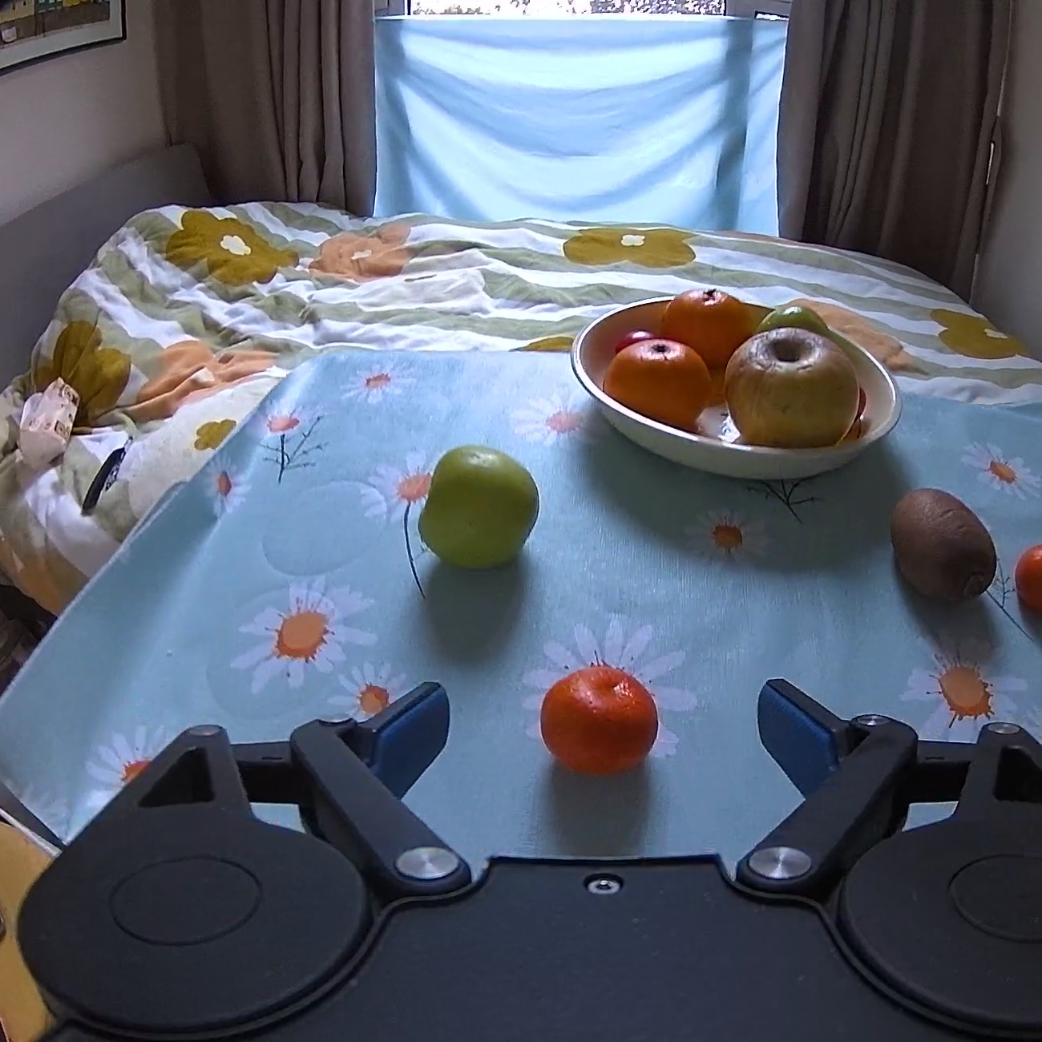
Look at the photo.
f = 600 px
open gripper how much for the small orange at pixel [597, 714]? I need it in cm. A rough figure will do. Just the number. 4
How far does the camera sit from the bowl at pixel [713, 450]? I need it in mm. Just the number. 275
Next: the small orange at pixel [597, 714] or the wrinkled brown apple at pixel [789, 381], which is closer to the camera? small orange
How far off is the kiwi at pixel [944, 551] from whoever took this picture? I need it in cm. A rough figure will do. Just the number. 23
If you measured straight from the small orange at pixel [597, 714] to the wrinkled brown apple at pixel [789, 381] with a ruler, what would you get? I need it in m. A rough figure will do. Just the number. 0.19
